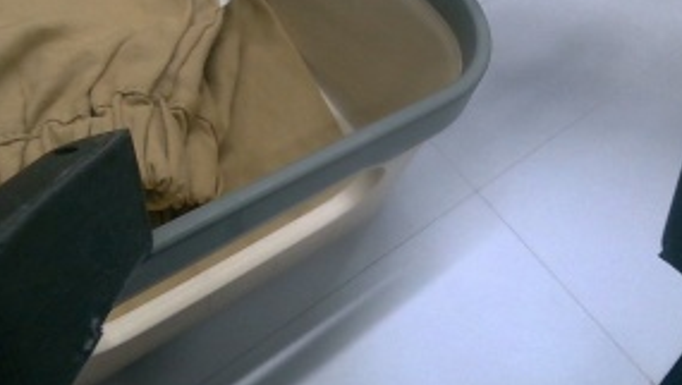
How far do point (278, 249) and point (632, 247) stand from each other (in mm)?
176

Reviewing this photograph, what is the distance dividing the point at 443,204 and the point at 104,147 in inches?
6.64

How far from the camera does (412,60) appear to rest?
183mm

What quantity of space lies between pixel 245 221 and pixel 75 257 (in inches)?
1.87

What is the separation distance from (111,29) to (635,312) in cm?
23.8

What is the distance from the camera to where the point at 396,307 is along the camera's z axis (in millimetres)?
196

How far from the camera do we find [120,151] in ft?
0.259

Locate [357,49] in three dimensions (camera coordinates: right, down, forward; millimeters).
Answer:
(7, -57, 206)

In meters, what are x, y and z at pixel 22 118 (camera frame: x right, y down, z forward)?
(-0.095, -0.022, 0.161)

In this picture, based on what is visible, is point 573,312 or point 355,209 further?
point 573,312

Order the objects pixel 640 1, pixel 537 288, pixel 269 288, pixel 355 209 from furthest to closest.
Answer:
pixel 640 1 → pixel 537 288 → pixel 269 288 → pixel 355 209

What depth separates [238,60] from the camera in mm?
223

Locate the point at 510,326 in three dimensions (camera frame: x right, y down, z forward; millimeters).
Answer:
(67, 53, 201)

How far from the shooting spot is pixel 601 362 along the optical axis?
0.200m

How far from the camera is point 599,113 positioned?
0.276 metres

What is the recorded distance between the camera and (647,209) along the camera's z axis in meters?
0.247

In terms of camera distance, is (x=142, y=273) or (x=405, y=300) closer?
(x=142, y=273)

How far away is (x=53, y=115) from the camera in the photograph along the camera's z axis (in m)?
0.164

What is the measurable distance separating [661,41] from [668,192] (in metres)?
0.126

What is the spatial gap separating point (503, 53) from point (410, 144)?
0.176m

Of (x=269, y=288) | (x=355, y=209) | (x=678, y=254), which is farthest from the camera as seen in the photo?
(x=269, y=288)

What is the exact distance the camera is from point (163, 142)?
16.1 centimetres

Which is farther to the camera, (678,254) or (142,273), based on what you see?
(142,273)
